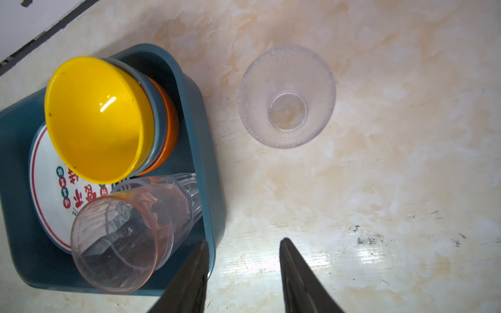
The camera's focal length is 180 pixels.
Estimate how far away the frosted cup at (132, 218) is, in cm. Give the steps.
Actual size ≈ 6.8 cm
Opposite edges: (109, 195), (169, 256)
Apparent size = √((169 − 109)² + (256 − 195)²) = 86 px
Depth = focal length × actual size ÷ apparent size = 180 × 6.8 ÷ 86 = 14.2 cm
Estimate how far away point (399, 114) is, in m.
0.178
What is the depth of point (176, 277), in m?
0.068
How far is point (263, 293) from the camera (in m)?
0.231
